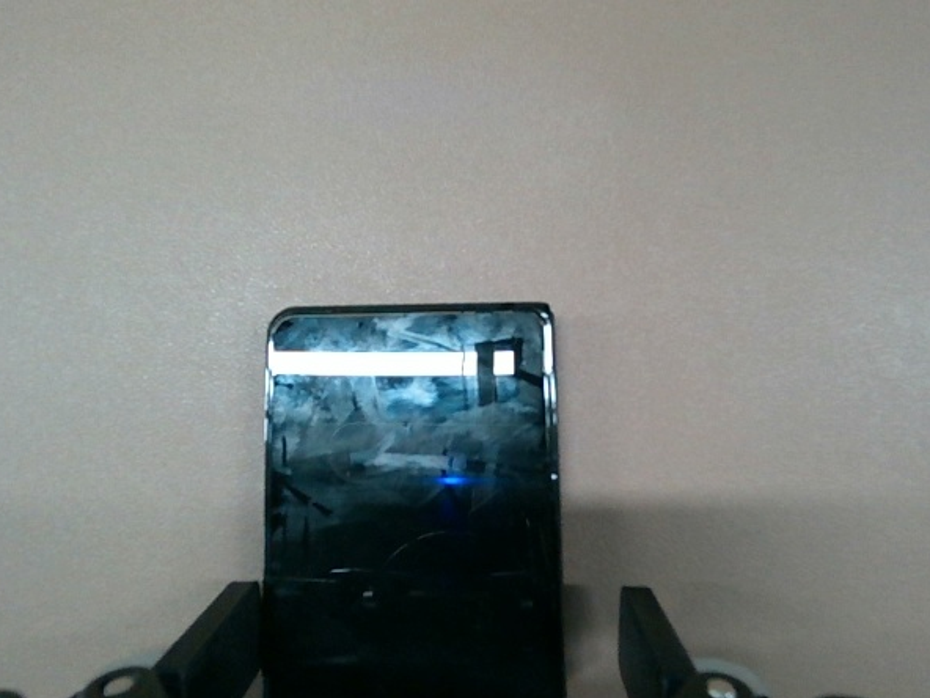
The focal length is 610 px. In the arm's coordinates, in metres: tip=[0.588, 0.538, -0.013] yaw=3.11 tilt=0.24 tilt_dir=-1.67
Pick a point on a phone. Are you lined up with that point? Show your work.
Phone: pixel (413, 577)
Spot straight below the gripper: (446, 601)
Error right in the picture ≈ -0.006 m
Error up in the picture ≈ 0.009 m
Picture right, in the arm's axes = (cos(yaw), sin(yaw)) = (cos(3.11), sin(3.11)) = (-1.000, 0.032)
Picture up, in the arm's axes = (-sin(yaw), cos(yaw)) = (-0.032, -1.000)
Move = error right × picture right + error up × picture up = -0.006 × (-1.000, 0.032) + 0.009 × (-0.032, -1.000) = (0.006, -0.009) m
New position = tip + move = (0.588, 0.538) + (0.006, -0.009) = (0.594, 0.529) m
Length of the move = √(0.006² + (-0.009)²) = 0.011 m
Lined up (within 0.02 m)? 0.011 < 0.02, so yes
